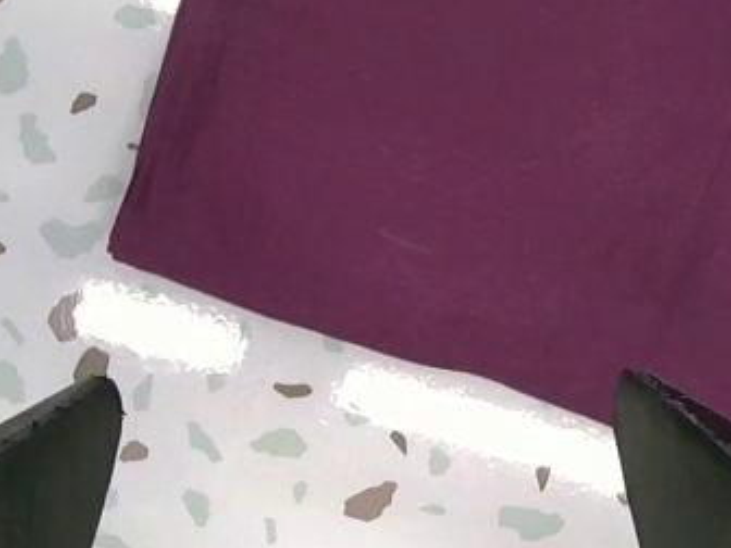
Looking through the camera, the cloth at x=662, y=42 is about 293mm away.
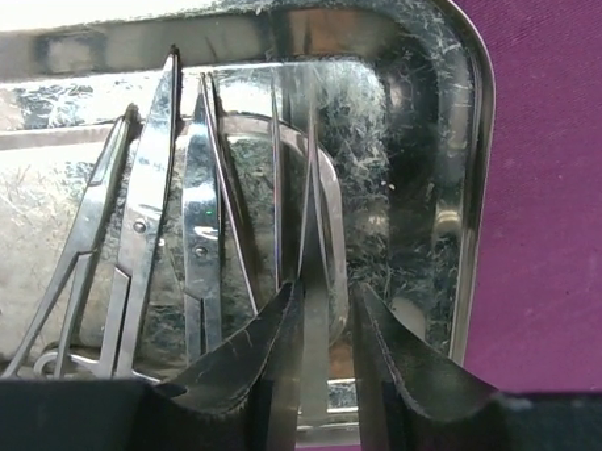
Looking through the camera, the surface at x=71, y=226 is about 150mm away.
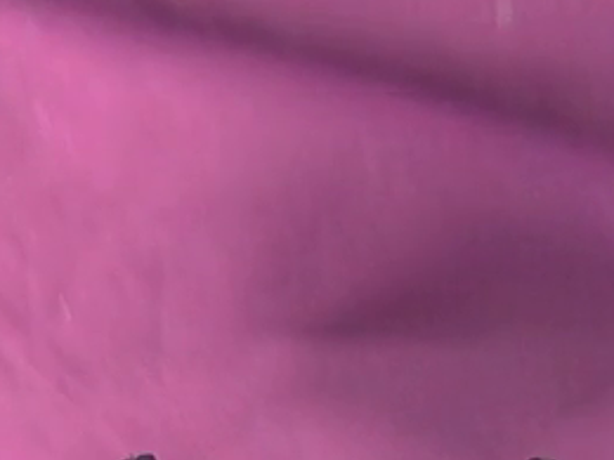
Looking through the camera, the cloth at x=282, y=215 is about 175mm away.
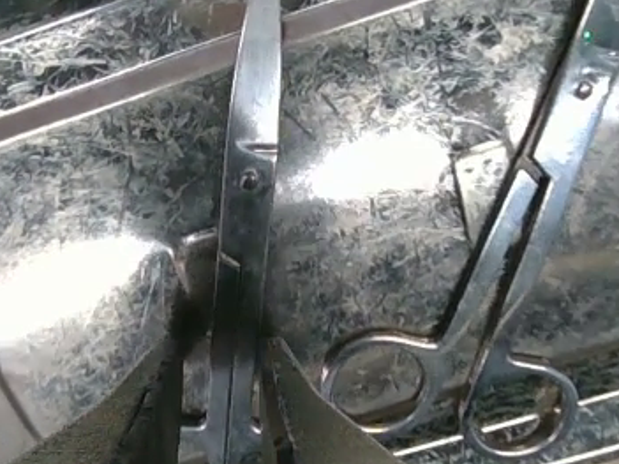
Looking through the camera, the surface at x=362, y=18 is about 128mm away.
